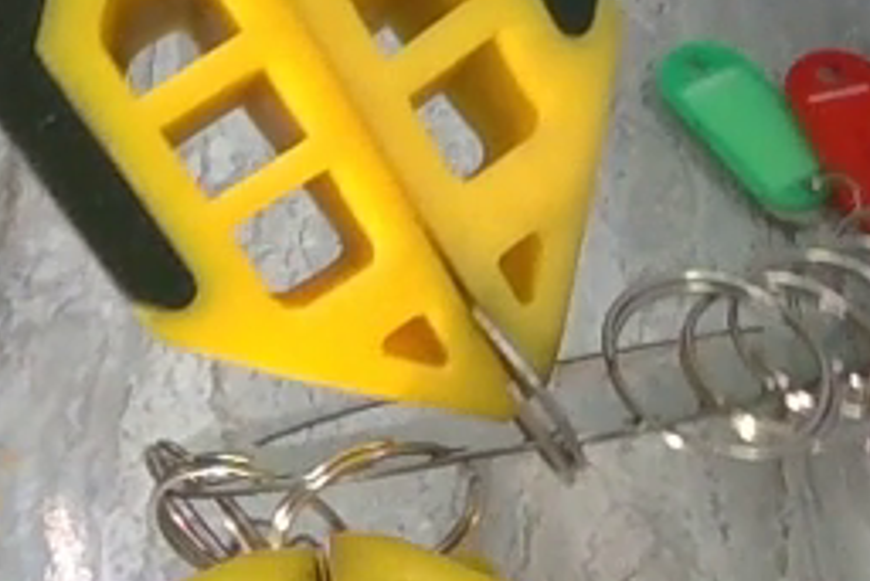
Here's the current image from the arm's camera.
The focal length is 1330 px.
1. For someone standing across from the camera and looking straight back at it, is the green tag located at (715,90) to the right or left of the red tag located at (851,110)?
right
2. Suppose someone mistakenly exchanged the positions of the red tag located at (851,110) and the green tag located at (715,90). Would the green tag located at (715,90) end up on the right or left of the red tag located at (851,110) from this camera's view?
right
